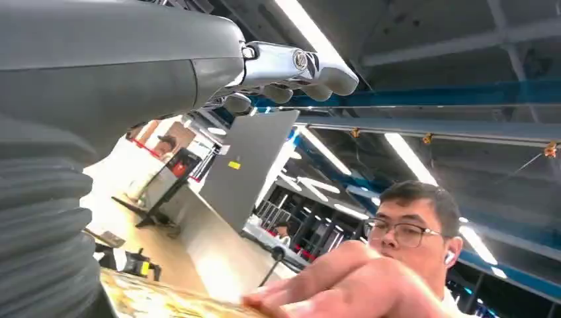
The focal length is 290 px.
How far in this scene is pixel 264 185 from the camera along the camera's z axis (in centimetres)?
53.0

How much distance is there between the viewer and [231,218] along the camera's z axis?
56.5 cm
